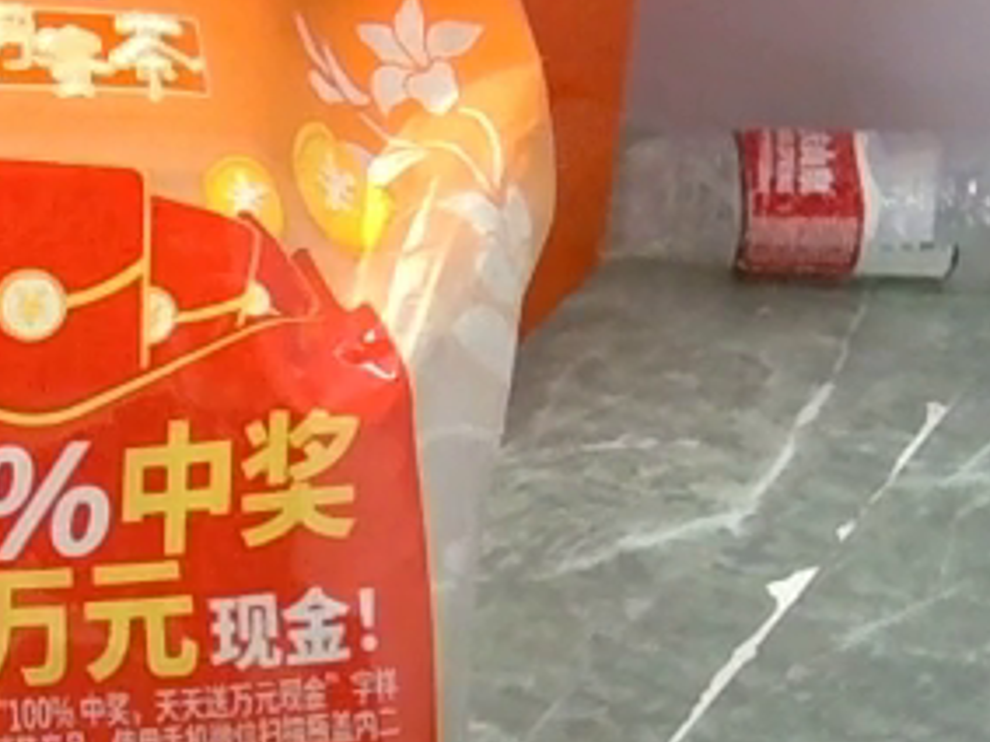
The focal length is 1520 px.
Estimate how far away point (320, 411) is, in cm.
10.1
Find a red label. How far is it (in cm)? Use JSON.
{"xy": [799, 162], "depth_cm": 60.1}
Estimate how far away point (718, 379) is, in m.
0.577
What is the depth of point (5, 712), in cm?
10.0
